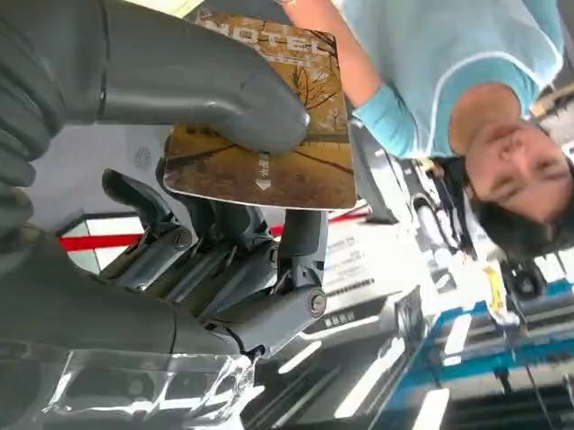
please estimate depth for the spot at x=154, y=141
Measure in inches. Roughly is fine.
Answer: 57 inches.
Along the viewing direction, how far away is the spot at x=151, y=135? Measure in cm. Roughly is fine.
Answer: 146 centimetres.
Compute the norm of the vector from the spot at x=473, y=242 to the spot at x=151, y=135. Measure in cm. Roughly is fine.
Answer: 143 centimetres.
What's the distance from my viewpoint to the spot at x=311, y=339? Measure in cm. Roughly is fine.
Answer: 775 centimetres.
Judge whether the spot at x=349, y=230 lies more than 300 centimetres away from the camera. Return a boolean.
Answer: True
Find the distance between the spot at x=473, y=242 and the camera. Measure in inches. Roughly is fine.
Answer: 67 inches.
